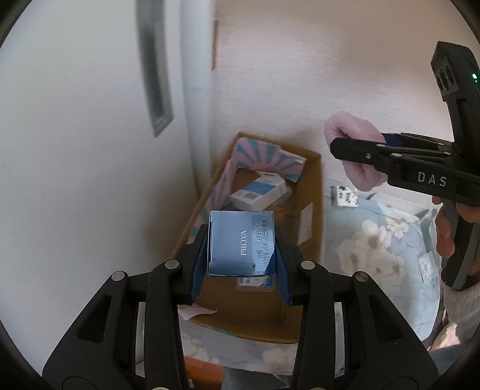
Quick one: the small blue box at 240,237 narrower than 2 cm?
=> no
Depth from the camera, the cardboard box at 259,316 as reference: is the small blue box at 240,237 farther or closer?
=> closer
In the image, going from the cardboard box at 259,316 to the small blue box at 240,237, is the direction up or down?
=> up
